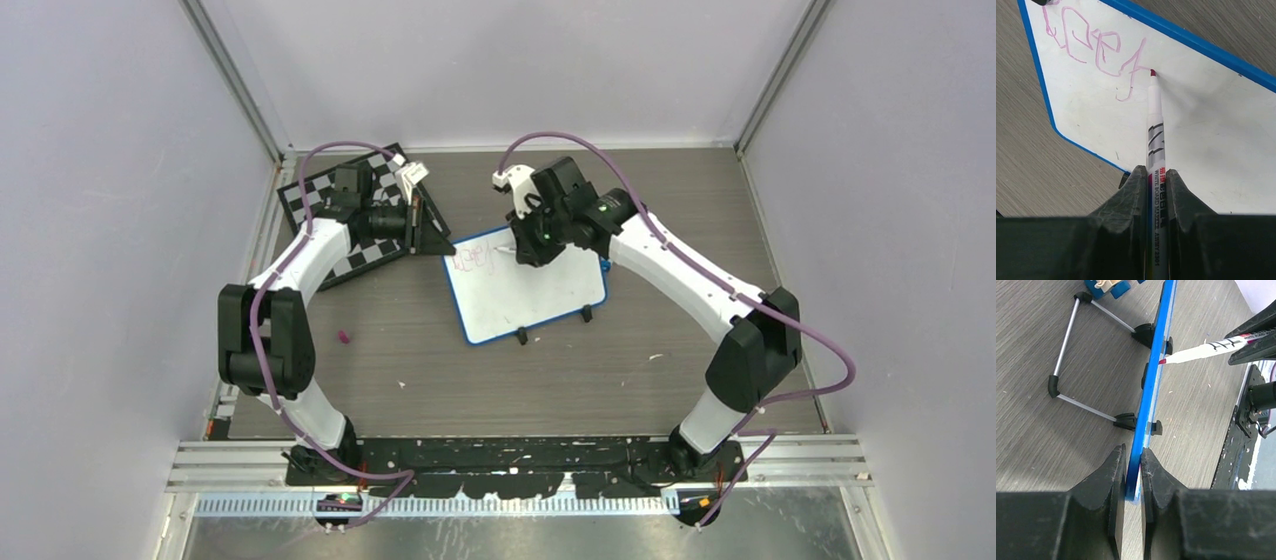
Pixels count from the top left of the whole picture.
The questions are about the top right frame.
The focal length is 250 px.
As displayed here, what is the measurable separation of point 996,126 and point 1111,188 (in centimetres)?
18.3

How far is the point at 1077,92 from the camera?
0.751 feet

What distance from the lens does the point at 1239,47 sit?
0.948 ft

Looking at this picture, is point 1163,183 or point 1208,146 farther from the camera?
point 1208,146

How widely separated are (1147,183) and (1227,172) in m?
0.117

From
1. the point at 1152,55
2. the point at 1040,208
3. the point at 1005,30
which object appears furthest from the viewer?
the point at 1040,208

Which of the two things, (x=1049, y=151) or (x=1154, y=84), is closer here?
(x=1154, y=84)

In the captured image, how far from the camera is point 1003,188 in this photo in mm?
384

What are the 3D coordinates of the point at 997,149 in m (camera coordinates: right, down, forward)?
(-0.194, 0.013, 0.376)

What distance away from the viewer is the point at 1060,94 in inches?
9.68

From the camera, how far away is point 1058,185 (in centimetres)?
36.5

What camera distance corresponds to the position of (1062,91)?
240 millimetres

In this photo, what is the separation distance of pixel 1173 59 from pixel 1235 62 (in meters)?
0.037

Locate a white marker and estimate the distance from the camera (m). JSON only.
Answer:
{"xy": [1156, 134], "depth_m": 0.139}

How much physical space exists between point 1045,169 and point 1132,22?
276 mm

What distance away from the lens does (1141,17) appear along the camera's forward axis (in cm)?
13.7

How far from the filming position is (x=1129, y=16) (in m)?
0.140

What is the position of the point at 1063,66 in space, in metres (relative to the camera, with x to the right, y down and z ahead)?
(-0.058, -0.059, 0.210)

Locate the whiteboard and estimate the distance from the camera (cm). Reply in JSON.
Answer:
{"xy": [1251, 146], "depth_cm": 17.4}

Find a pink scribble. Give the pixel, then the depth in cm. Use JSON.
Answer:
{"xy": [1088, 27], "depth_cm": 16.4}
